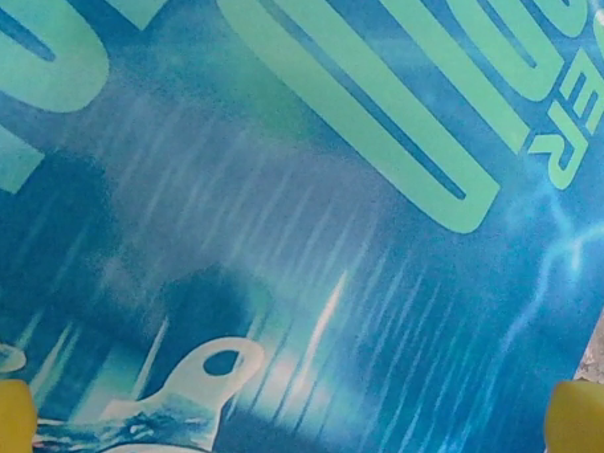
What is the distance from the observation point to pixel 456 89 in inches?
6.07

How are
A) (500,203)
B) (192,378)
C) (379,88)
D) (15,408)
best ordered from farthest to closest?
(500,203) → (379,88) → (192,378) → (15,408)

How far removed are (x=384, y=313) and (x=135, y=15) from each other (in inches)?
3.87

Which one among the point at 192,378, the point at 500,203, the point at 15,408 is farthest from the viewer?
the point at 500,203

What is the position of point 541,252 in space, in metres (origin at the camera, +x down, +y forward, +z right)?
(0.009, 0.176, 0.080)

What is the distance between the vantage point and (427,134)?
0.492 feet

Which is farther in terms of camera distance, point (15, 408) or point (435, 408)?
point (435, 408)

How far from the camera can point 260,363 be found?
128 millimetres

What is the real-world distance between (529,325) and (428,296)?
4.6 centimetres

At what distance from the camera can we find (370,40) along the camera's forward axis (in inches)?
5.48

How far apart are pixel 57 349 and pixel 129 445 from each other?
0.089ft

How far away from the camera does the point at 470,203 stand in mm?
159

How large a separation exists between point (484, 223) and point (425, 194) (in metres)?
0.025

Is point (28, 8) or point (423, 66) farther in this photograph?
point (423, 66)

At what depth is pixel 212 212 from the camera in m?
0.121

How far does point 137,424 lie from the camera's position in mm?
114

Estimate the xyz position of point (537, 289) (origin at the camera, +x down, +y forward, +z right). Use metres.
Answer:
(0.021, 0.177, 0.079)

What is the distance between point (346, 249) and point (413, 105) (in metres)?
0.046

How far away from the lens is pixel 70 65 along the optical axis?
105 millimetres

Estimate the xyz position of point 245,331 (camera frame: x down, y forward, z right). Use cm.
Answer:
(2.5, 12.6, -1.4)

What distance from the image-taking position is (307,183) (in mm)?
133

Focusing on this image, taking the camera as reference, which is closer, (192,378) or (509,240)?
(192,378)

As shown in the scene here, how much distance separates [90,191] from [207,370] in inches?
1.92
